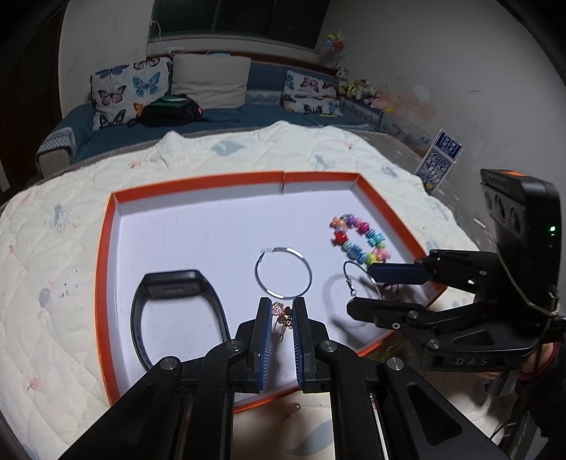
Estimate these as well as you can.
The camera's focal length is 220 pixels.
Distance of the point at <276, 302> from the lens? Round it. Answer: 16 centimetres.
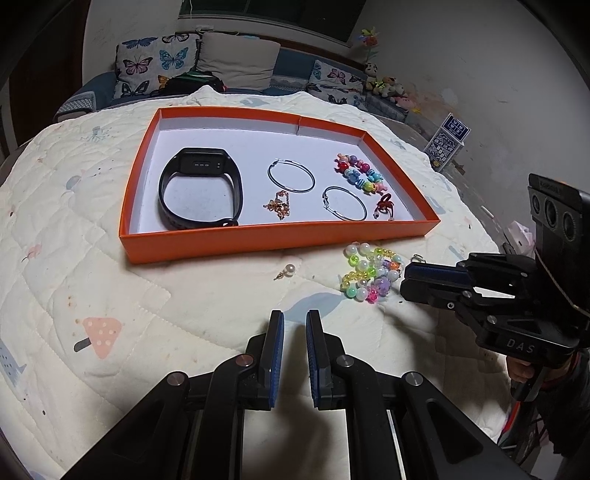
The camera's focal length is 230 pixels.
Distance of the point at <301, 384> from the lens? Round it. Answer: 12 centimetres.
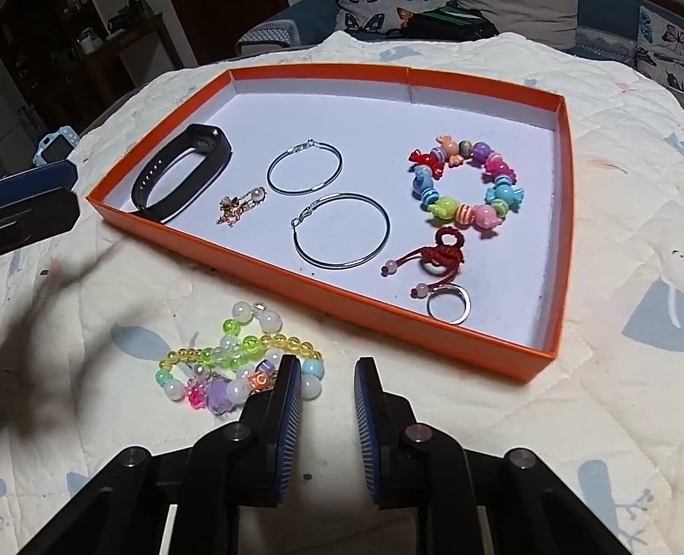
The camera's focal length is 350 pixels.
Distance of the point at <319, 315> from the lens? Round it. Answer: 15 centimetres.
